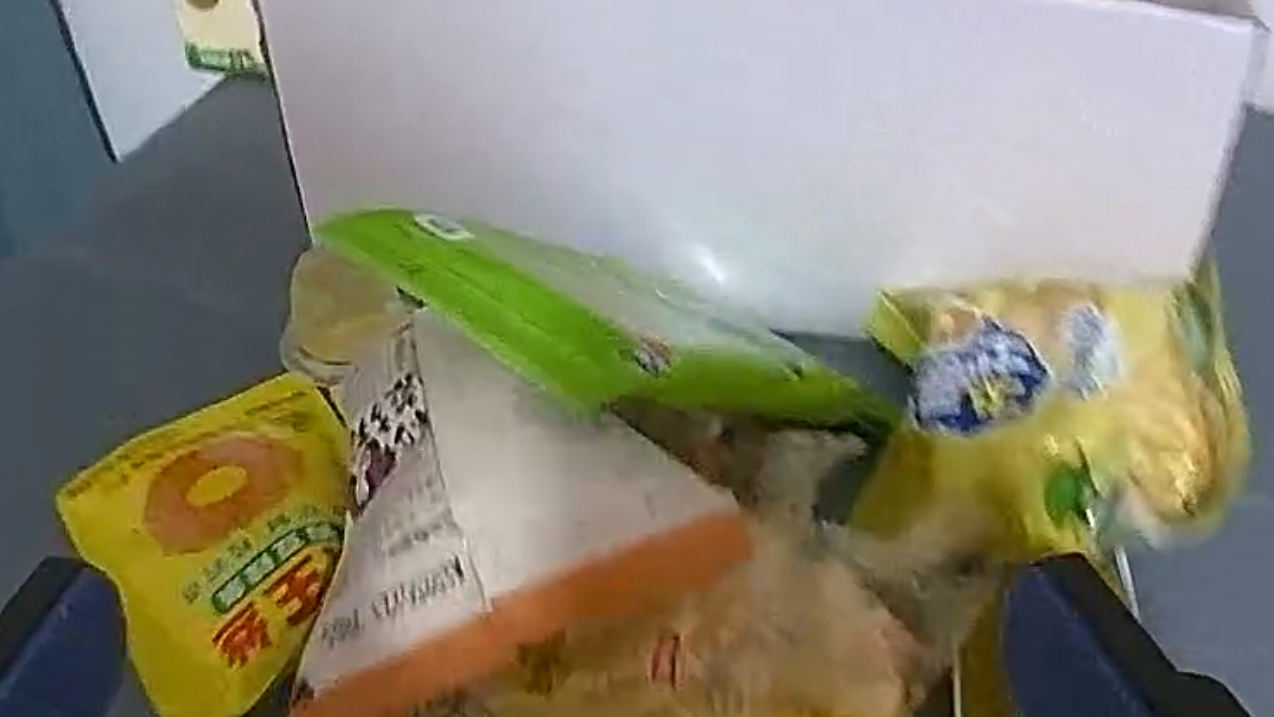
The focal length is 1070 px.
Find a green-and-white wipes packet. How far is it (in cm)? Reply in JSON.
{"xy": [587, 326], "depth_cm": 18.5}
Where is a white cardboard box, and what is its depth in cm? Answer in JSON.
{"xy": [769, 61], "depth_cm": 26.9}
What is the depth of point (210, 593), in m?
0.23
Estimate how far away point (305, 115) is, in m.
0.32
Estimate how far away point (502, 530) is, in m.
0.17
